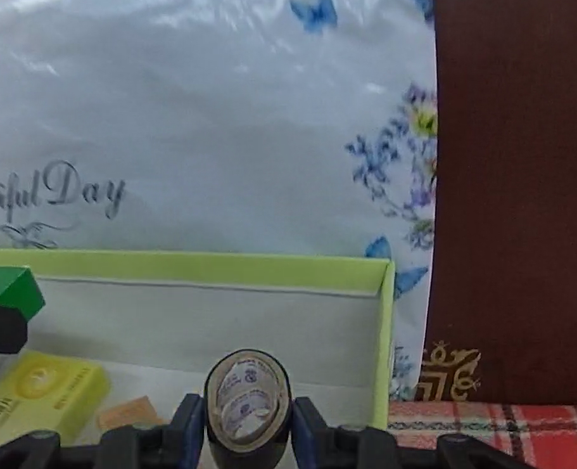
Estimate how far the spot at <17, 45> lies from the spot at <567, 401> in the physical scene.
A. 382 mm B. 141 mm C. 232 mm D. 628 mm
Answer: A
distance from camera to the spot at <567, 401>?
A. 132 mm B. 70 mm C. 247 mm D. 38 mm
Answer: C
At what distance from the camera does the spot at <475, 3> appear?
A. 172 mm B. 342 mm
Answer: A
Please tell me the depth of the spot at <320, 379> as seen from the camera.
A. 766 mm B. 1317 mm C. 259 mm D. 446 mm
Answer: C
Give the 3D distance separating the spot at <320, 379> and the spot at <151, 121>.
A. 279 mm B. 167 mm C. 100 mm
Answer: B
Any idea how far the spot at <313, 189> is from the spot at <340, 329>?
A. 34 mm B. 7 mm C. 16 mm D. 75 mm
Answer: D
